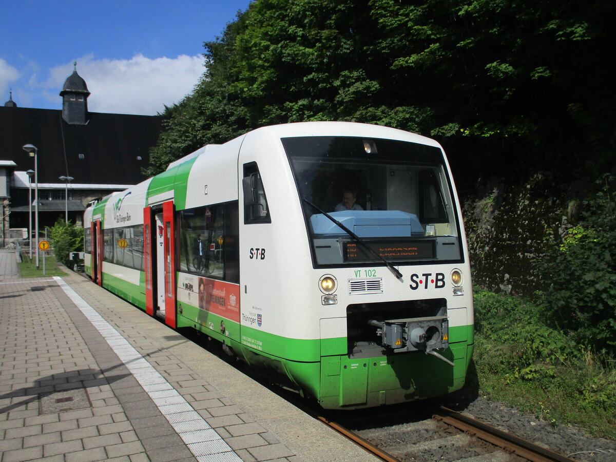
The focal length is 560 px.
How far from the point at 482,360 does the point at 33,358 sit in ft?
20.4

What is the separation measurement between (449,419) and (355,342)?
1.21 m

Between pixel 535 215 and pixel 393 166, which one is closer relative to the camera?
pixel 393 166

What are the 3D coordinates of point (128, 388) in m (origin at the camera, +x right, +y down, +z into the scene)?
(-1.94, 1.70, 6.01)

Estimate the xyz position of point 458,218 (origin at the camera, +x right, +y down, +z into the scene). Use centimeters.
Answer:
(167, -13, 617)

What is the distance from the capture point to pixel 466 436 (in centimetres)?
519

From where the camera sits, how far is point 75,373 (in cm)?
670

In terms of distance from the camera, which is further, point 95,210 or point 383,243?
point 95,210

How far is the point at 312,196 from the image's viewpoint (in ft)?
18.1

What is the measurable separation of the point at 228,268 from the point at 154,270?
196 inches

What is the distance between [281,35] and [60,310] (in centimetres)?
1252

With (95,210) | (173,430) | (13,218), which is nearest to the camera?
(173,430)

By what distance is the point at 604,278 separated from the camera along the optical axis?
22.3ft

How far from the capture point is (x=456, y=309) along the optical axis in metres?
5.80

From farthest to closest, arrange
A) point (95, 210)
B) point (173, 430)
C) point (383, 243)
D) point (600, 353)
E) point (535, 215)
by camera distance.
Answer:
point (95, 210) → point (535, 215) → point (600, 353) → point (383, 243) → point (173, 430)

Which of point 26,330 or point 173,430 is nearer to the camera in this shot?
point 173,430

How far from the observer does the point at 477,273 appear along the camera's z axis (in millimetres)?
13609

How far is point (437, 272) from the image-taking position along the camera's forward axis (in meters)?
5.73

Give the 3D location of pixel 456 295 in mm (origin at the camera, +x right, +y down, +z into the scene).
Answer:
(1548, 673, 5812)

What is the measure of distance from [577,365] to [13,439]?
6141 mm

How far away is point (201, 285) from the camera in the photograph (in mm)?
7848

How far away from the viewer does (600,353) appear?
22.8 ft

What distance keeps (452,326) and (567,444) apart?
1.47 meters
